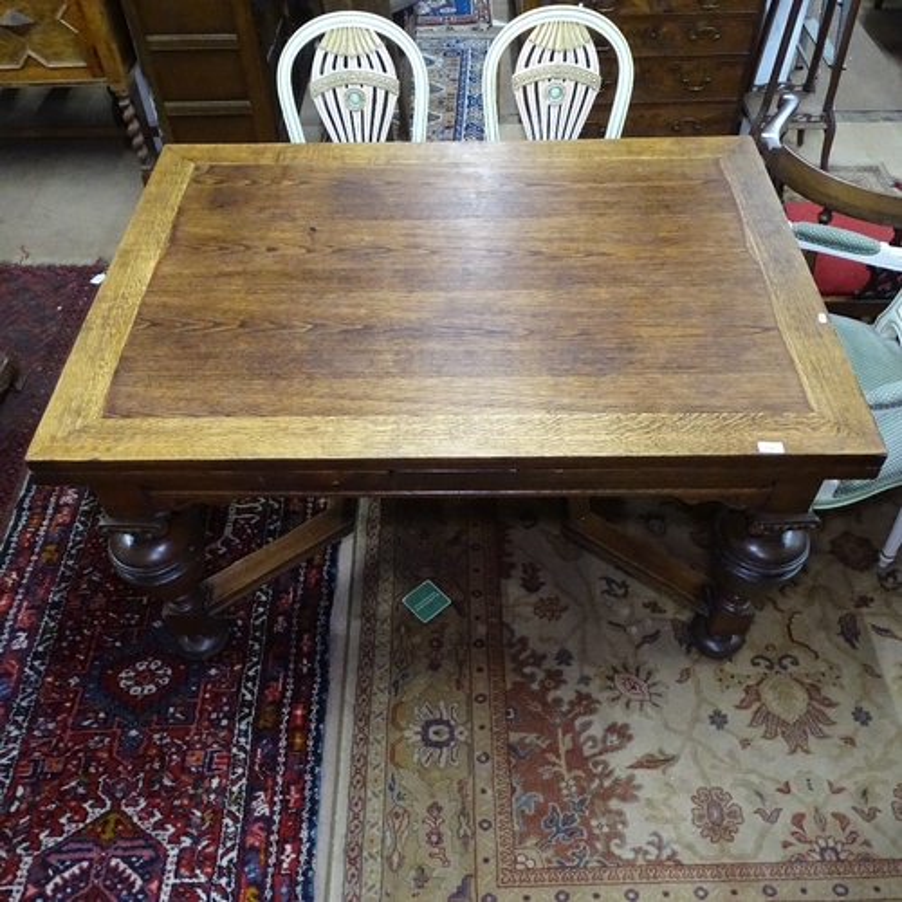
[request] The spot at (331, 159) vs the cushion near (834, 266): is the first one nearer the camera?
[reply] Yep
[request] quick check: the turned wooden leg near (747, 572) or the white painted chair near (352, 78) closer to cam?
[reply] turned wooden leg
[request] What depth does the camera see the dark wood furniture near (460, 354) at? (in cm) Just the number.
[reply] 224.9
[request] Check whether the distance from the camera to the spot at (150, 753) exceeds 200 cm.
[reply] Yep
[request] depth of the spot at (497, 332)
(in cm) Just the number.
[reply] 228.3
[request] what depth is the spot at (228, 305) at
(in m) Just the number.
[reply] 2.340
